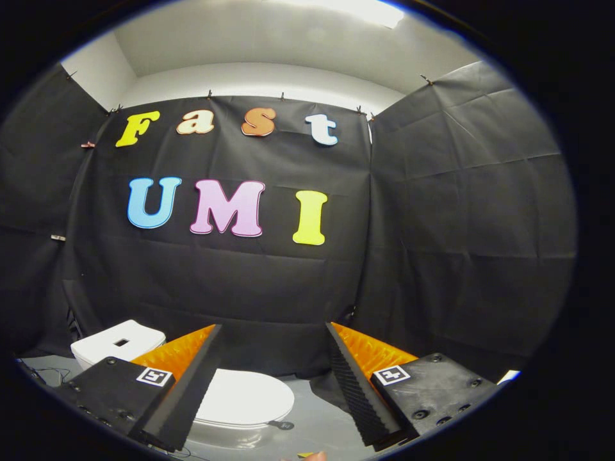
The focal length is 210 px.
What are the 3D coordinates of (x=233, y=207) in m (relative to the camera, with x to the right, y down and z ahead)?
(-0.364, -0.137, 0.990)

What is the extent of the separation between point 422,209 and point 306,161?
686mm

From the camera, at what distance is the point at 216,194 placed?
0.98 m

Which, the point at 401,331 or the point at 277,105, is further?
the point at 277,105

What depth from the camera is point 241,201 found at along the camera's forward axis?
1.01m

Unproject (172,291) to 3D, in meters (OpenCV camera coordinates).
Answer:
(-0.659, 0.348, 0.842)

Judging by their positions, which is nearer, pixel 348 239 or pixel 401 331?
pixel 401 331

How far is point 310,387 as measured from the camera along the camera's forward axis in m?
0.98

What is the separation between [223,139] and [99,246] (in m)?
1.03

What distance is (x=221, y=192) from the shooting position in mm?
987

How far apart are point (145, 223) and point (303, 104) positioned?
131.1cm

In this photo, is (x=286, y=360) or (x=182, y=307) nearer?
(x=182, y=307)

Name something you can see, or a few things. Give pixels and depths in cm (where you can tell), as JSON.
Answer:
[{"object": "black cloth wall", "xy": [245, 282], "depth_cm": 94.1}, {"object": "lid", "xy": [245, 397]}, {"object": "white tank", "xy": [118, 343], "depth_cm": 36.0}, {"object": "grey floor", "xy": [319, 422]}]

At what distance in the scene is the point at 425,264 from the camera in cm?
79.1

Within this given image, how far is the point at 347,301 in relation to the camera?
109.0 cm

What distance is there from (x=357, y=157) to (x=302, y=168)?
0.36 meters

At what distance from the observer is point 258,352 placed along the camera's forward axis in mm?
907

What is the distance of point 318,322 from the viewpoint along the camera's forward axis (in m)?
1.02
